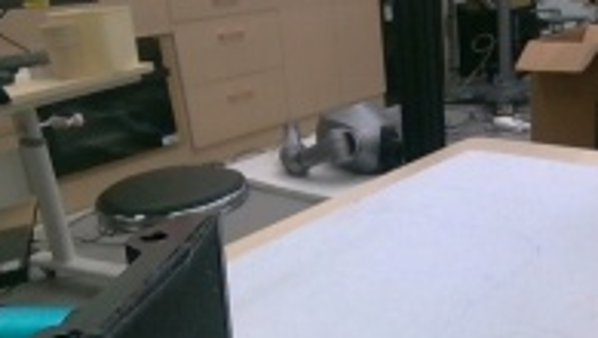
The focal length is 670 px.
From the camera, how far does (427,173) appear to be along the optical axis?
0.686 metres

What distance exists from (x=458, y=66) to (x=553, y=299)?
3590mm

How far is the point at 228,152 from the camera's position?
126.65 inches

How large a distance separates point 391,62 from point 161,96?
141.3cm

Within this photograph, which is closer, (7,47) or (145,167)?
(7,47)

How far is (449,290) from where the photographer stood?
0.441 m

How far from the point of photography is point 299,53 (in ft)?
11.189

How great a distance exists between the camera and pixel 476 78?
12.491 feet

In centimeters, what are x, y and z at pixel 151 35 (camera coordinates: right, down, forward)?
(-58.2, -53.9, 291.0)

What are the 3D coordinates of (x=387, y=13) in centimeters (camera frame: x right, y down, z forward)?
(51.6, -87.4, 381.4)

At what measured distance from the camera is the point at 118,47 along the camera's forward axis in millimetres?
1719

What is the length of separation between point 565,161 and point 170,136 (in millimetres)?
2523

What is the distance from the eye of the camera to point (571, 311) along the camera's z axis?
1.276 ft

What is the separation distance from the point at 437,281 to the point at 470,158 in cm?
28.9

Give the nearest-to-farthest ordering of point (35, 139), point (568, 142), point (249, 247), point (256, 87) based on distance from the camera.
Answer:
point (249, 247), point (35, 139), point (568, 142), point (256, 87)

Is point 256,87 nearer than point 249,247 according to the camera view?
No

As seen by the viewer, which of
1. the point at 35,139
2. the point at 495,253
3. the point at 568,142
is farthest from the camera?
the point at 568,142

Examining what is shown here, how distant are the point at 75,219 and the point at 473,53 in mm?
2311

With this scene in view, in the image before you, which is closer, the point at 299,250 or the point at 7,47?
the point at 299,250

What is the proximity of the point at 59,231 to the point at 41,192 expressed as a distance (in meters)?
0.124

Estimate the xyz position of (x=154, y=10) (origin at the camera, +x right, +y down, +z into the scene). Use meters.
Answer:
(-0.568, -0.638, 2.908)

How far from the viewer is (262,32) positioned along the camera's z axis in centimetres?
325.6

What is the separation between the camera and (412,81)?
1554 mm
